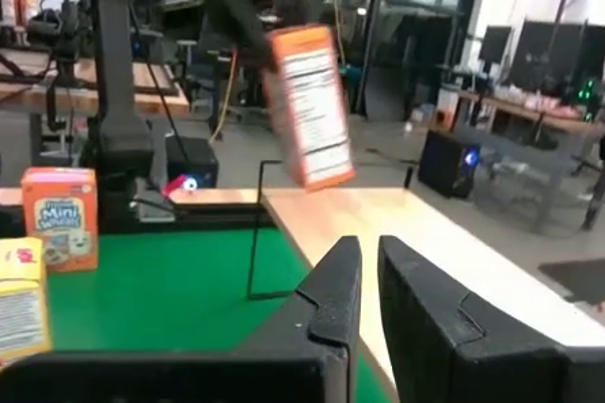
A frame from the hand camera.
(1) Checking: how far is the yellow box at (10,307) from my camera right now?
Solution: roughly 319 mm
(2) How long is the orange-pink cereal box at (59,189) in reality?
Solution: roughly 126 mm
